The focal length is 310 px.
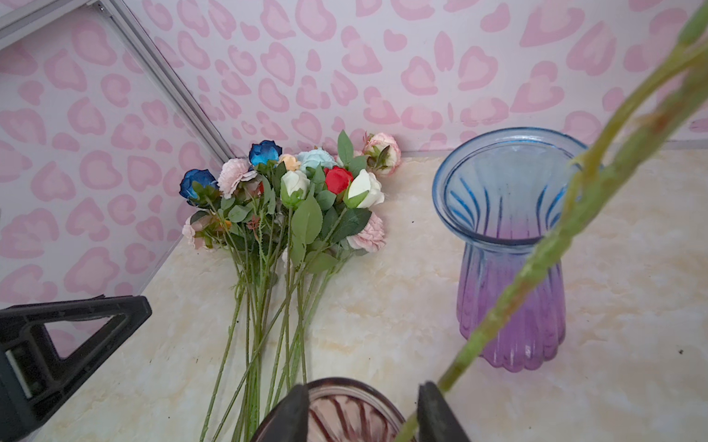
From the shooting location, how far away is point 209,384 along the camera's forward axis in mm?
442

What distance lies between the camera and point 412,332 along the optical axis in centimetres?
38.4

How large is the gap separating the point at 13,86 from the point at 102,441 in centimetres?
53.7

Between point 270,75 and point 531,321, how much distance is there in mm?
589

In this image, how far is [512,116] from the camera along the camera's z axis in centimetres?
49.9

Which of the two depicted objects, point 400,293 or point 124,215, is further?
point 124,215

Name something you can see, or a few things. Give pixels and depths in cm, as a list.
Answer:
- dark pink vase [341, 430]: 17.4 cm
- blue-and-purple vase [509, 251]: 17.5 cm

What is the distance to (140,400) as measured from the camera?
18.27 inches

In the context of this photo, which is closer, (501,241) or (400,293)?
(501,241)

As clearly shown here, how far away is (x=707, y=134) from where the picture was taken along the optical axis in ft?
1.362

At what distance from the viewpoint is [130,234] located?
678 mm

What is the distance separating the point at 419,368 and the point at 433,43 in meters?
0.423

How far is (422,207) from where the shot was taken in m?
0.503

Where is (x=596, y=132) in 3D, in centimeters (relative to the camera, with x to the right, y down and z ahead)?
(37.1, -12.7, 46.8)

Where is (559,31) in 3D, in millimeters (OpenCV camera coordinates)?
(265, -229, 396)

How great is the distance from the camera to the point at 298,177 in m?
0.507

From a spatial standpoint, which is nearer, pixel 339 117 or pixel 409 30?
pixel 409 30

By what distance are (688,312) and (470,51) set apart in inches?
15.22
